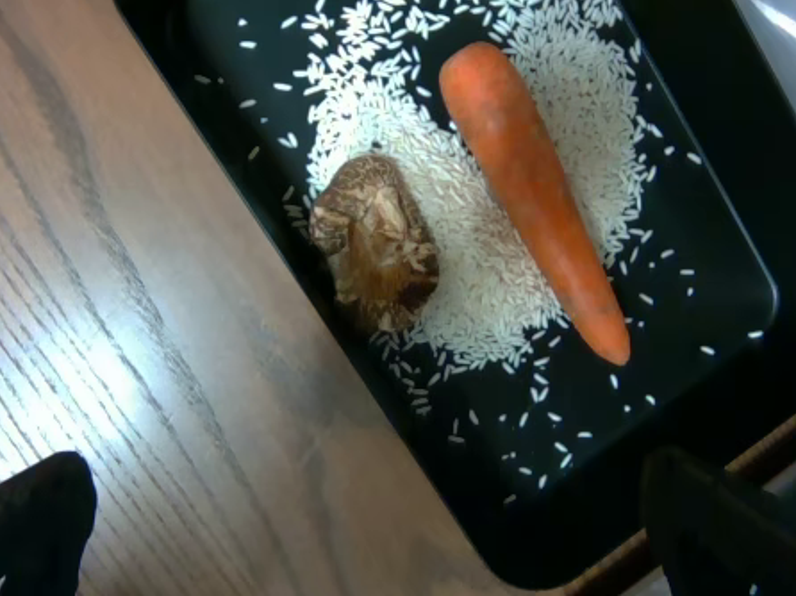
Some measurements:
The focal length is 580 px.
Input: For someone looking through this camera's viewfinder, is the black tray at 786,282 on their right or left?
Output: right
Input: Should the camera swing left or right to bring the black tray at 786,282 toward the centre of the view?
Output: right
